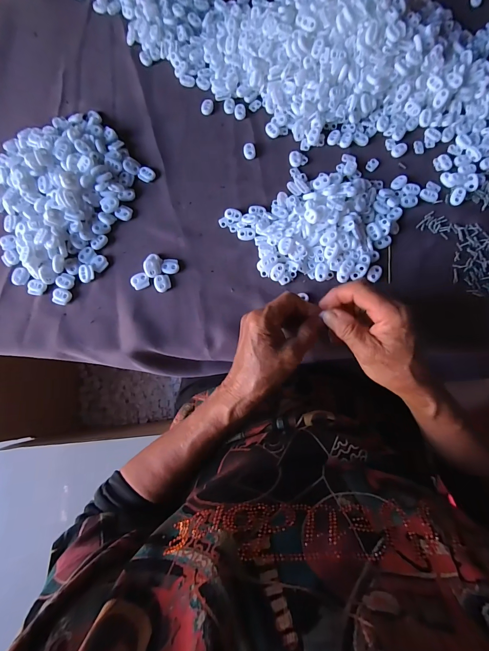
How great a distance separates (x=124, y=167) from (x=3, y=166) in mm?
161

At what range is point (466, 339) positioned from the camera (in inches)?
15.20

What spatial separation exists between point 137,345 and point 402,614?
31.9 cm

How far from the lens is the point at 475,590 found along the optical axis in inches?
6.82

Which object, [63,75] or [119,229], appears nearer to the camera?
[119,229]

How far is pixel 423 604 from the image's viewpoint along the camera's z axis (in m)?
0.17

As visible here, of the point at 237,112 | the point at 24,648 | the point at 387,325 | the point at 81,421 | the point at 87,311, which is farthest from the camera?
the point at 81,421

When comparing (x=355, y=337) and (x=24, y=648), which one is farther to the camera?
(x=355, y=337)

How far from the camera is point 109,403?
86.3 cm

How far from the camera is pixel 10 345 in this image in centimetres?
37.2

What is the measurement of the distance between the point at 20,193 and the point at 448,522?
1.805ft

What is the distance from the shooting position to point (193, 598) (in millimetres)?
175

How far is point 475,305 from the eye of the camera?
1.249ft

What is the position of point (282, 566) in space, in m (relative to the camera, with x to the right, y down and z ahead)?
(0.023, 0.147, 0.190)

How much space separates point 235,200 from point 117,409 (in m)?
0.68

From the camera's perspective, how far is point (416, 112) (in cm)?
42.2

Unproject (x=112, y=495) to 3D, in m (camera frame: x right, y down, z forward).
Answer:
(-0.125, 0.162, 0.296)

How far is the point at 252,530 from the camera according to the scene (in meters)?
0.21

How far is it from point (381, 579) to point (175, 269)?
340 millimetres

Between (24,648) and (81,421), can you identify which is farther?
(81,421)

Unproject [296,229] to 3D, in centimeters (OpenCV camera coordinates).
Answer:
(6.3, -11.8, 37.9)

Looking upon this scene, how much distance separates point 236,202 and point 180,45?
0.846 feet

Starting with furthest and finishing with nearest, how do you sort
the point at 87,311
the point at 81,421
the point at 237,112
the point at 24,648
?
the point at 81,421
the point at 237,112
the point at 87,311
the point at 24,648
